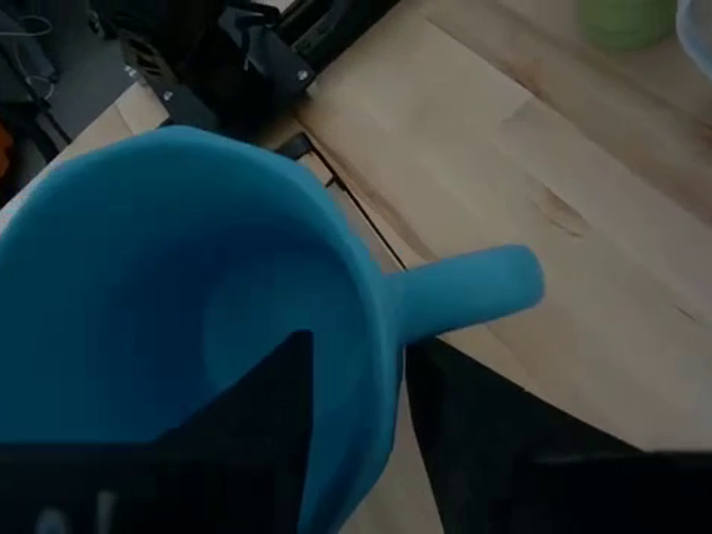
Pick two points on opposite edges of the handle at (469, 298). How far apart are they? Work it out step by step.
True span ≈ 1.4 cm
Edges: (459, 256), (476, 322)
Apparent span = √((476 - 459)² + (322 - 256)²) = 68 px
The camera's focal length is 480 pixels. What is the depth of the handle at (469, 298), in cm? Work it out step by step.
Depth = focal length × true span / apparent span = 480 × 1.4 / 68 = 9.9 cm
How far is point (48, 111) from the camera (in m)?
2.144
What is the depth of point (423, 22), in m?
0.407
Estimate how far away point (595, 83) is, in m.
0.330
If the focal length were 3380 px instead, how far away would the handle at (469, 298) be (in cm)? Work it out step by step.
Depth = focal length × true span / apparent span = 3380 × 1.4 / 68 = 69.6 cm
